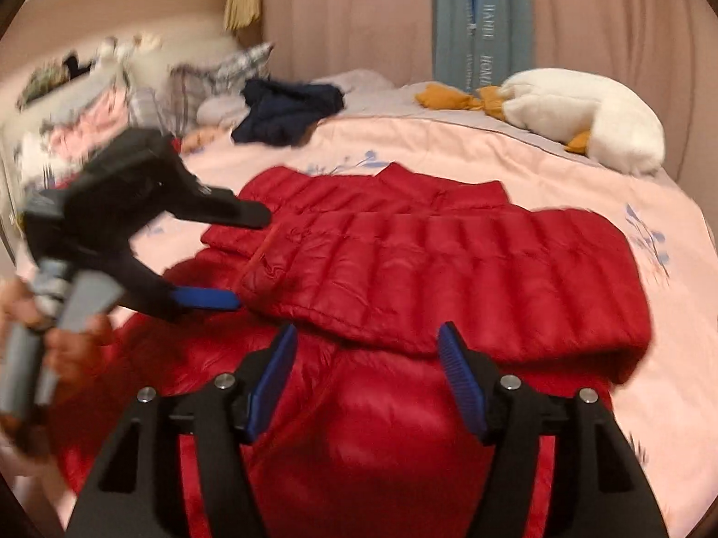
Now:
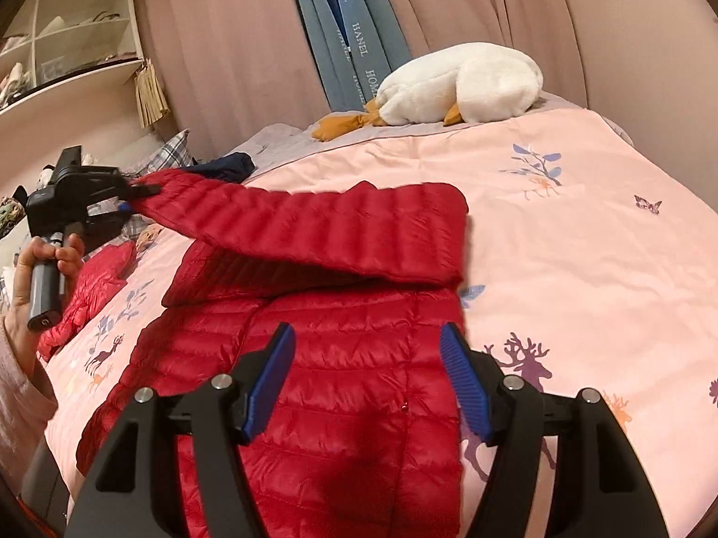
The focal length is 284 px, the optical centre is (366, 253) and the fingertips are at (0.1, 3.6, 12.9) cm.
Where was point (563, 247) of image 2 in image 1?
[672, 353]
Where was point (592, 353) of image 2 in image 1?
[670, 470]
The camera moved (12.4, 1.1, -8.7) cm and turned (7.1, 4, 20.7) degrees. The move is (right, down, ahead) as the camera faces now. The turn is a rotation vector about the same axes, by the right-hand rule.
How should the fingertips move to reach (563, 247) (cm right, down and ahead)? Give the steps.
In image 1: (672, 353)
Lens distortion: too large to triangulate
Depth by eye ≈ 24.7 cm
Right of the camera ≈ 20.9 cm
Down from the camera ≈ -0.6 cm
From the fingertips = (right, down, depth) − fingertips = (20.9, -0.6, 24.7) − (0.1, 3.6, 12.9) = (20.8, -4.2, 11.8) cm
Between the fingers? no
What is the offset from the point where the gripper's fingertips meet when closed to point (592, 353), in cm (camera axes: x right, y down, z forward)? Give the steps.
In image 1: (670, 470)
Lens distortion: too large to triangulate
Depth by eye ≈ 14.8 cm
Right of the camera ≈ 16.5 cm
Down from the camera ≈ 7.4 cm
From the fingertips = (right, down, depth) − fingertips = (16.5, 7.4, 14.8) − (0.1, 3.6, 12.9) = (16.4, 3.8, 1.9) cm
Between the fingers? no
